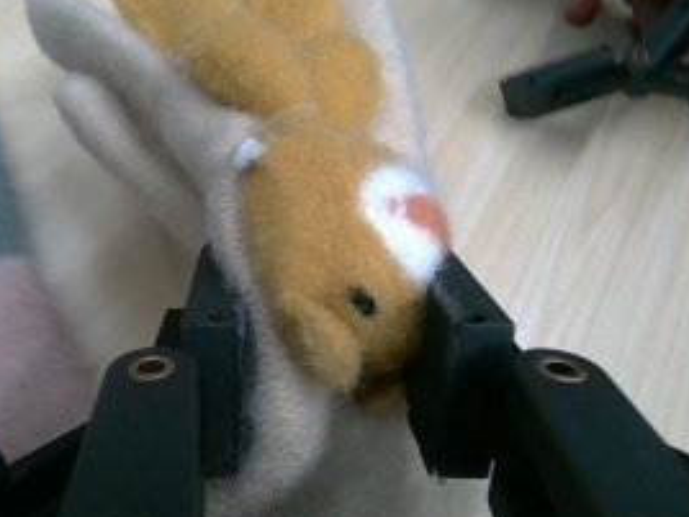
(1) depth from camera for the fox glove seen at (332, 204)
Solution: 8.4 cm
(2) How far away from the viewer does the point at (384, 217) sit?
Solution: 8.5 cm
(3) What's the depth of the point at (317, 199) in this frame?
Solution: 8.4 cm
